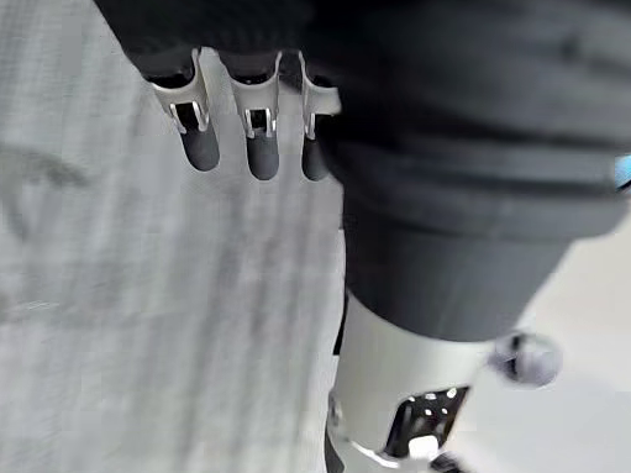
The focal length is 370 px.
Is pixel (x=234, y=272) set back farther from the camera than pixel (x=126, y=213)? Reply YES or NO.
YES

Which one is farther, camera-wise: pixel (x=196, y=20) or pixel (x=173, y=257)?
Pixel (x=173, y=257)

Guess how far pixel (x=151, y=164) is from the lens. Measure in metres.
0.562 m

How far away from the viewer does pixel (x=25, y=208) sit? Measure in metres.
0.455 m

How far away from the viewer does pixel (x=180, y=437) sit? Measure in metres.
0.553 m

What's the spatial distance between pixel (x=173, y=257) and pixel (x=180, y=437)? Measure in metres.
0.284 m

Between pixel (x=196, y=20) and pixel (x=234, y=272), what's the distance? Measure in metres.
0.585 m

